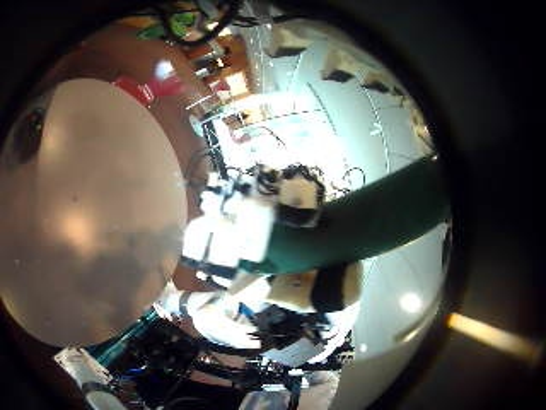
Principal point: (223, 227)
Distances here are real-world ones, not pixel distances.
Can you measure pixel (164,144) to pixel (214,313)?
roughly 71.5 cm
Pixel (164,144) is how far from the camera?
roughly 51.5 cm
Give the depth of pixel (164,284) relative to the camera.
roughly 41.9 cm
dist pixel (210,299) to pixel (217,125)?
roughly 397.1 cm
